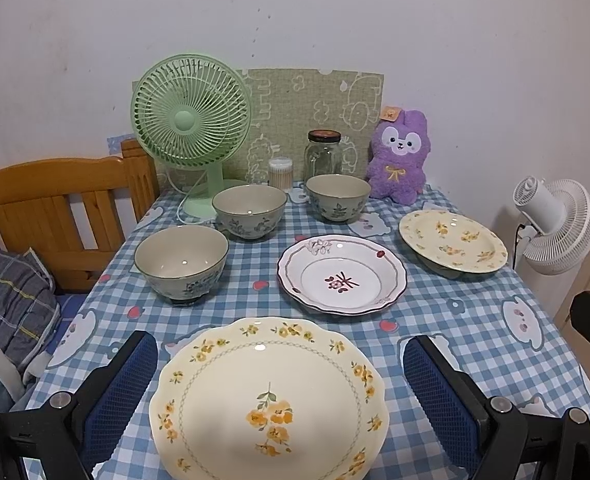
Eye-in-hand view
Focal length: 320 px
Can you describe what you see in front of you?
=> I see a table with a blue checkered cloth, set with floral plates and pale bowls with patterned bases. Jars, a green fan and a purple plush toy stand toward the back, with a white fan off to the right. My gripper's two dark fingers frame a large cream plate at the front.
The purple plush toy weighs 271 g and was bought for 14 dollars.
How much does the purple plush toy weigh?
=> 271 g
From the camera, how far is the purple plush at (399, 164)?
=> Around 646 mm
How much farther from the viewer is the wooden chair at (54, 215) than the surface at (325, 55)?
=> Around 119 mm
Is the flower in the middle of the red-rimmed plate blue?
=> No, the flower on the red-rimmed plate is dark red.
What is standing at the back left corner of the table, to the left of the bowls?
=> A green fan
